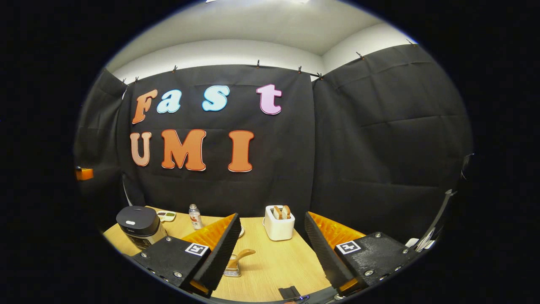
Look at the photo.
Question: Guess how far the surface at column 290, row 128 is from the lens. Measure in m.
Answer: 0.972

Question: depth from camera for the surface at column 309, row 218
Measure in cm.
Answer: 12.9

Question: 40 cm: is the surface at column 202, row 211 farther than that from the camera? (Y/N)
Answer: Y

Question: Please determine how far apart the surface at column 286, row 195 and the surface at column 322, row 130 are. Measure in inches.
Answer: 24.8

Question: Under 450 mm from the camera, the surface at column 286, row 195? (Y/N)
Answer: N

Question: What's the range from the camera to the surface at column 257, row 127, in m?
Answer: 0.921

